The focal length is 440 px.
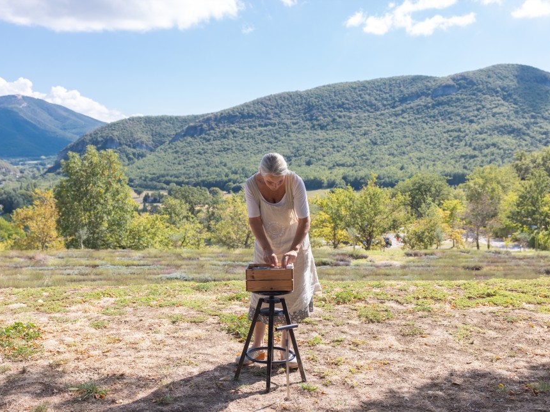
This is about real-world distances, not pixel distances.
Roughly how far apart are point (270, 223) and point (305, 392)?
1.83 meters

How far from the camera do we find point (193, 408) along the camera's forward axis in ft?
14.0

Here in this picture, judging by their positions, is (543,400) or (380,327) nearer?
(543,400)

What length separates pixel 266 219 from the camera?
4753mm

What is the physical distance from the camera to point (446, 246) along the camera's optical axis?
57304 mm

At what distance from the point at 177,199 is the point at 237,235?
36020 millimetres

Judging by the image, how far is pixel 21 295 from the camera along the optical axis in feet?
29.8

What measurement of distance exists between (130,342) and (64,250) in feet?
48.7

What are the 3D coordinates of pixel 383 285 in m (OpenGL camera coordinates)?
(2.60, -1.92, -10.51)

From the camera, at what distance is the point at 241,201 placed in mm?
43858

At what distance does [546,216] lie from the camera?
40475mm

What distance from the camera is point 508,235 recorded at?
59.6 meters

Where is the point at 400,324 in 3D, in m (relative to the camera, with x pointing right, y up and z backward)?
(2.11, -1.98, -7.35)

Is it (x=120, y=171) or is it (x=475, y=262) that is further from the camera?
(x=120, y=171)

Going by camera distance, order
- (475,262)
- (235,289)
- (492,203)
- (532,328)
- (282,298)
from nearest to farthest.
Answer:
1. (282,298)
2. (532,328)
3. (235,289)
4. (475,262)
5. (492,203)

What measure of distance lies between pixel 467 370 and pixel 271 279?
296 cm

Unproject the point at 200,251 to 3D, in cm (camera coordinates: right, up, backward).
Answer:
(-351, -214, -2065)

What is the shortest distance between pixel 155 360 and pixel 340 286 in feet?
18.8

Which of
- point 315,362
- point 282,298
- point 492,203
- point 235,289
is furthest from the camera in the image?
point 492,203

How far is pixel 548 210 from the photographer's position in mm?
39034

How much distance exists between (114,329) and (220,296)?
270 centimetres

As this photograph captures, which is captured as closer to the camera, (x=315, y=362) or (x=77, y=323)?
(x=315, y=362)

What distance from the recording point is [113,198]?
31845mm
